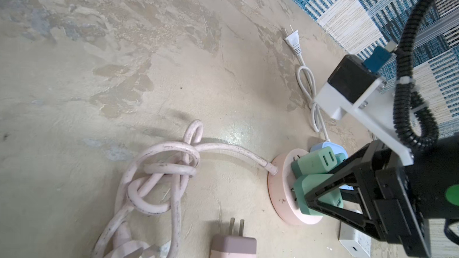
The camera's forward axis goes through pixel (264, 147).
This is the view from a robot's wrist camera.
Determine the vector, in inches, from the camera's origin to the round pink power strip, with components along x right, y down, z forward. (1.3, 1.8, 9.8)
